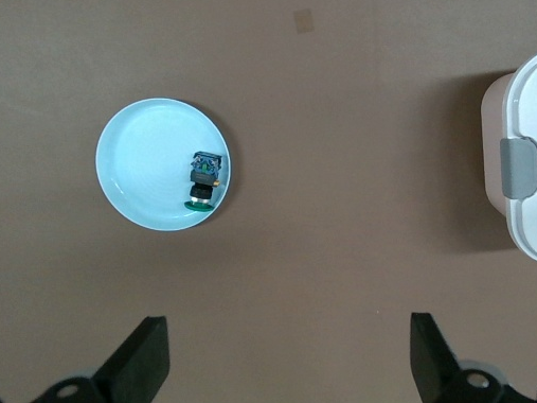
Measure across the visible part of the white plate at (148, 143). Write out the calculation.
Actual size: about 18.2 cm
Edges: (117, 210), (208, 119)
Apparent size = sqrt((208 - 117)^2 + (210 - 119)^2) = 129 px
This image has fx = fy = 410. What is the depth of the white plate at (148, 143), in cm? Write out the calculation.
Depth = focal length * actual size / apparent size = 410 * 18.2 / 129 = 57.8 cm
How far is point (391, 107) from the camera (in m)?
0.566
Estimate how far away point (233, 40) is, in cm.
54.9
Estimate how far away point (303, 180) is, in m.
0.583
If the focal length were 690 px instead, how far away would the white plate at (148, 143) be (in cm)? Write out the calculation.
Depth = focal length * actual size / apparent size = 690 * 18.2 / 129 = 97.3 cm
